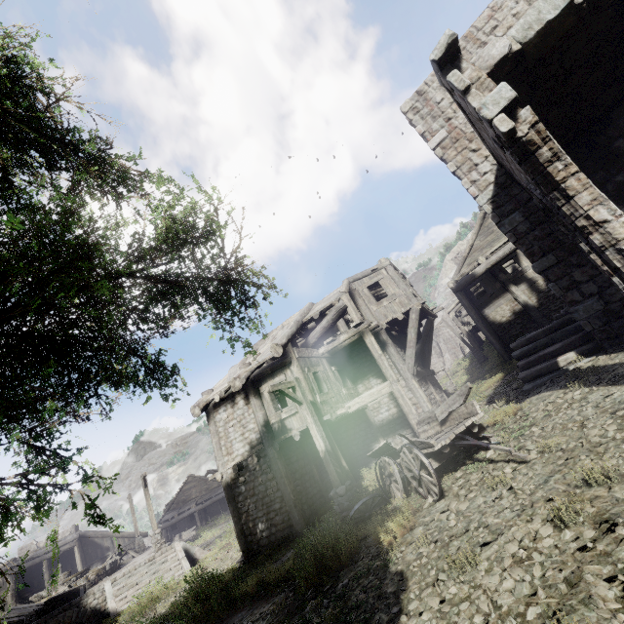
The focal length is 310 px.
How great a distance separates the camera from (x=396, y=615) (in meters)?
3.90

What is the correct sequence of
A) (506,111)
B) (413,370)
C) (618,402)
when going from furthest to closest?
(413,370) → (618,402) → (506,111)

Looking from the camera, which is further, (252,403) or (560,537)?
(252,403)

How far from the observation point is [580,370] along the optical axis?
827 centimetres

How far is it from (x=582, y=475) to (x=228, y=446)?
464 inches

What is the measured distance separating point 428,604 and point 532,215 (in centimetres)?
1035

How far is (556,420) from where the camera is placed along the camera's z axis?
6.51 meters

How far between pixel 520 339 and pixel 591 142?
6.54 meters

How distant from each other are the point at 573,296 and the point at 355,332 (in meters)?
7.47

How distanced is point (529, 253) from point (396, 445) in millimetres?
9677

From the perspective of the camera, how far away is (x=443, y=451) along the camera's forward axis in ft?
21.7

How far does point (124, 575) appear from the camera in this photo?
17672 mm

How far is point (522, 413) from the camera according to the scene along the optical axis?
27.1 feet

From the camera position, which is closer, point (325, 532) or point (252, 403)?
point (325, 532)

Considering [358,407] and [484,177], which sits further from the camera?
[358,407]

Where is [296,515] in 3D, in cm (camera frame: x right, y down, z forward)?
(-53, 709, 1088)

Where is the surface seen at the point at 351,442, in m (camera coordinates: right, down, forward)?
(1.95, 6.43, 15.42)

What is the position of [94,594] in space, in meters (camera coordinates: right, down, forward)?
(-11.70, 15.15, 16.75)

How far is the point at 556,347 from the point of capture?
10.2 meters

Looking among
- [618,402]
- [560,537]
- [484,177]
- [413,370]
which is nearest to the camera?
[560,537]

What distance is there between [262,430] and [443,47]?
1216cm

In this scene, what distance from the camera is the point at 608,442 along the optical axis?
4645mm

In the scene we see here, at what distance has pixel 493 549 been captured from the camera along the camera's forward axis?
397cm
